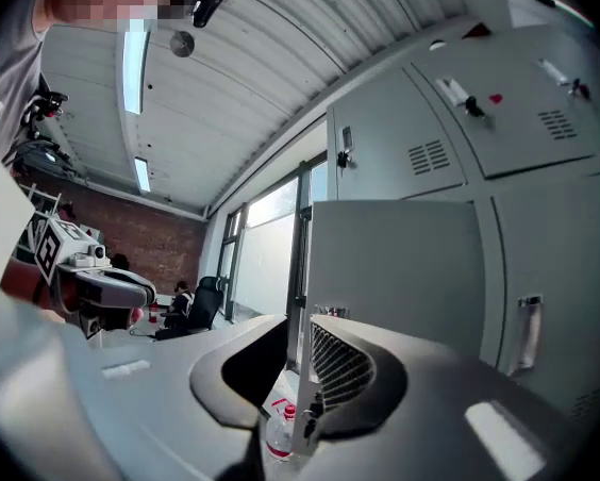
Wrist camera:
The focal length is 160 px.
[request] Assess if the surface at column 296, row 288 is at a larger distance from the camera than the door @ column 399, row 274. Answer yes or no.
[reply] Yes
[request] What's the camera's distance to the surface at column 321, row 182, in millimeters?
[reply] 1599 mm
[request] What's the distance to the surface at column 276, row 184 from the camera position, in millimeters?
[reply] 2261 mm
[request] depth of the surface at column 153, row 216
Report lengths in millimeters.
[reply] 3267 mm
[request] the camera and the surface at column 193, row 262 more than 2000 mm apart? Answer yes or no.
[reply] Yes
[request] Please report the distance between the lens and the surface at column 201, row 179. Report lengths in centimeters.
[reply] 271.2 cm
